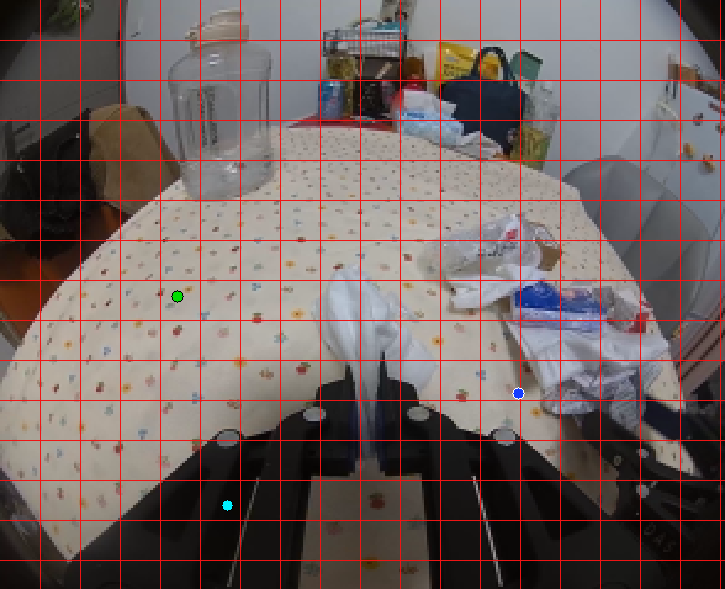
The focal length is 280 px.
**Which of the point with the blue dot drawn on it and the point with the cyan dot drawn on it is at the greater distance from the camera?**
point with the blue dot drawn on it

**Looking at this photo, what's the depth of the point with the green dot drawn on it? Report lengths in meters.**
0.169

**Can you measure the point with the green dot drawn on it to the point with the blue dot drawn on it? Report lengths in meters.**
0.236

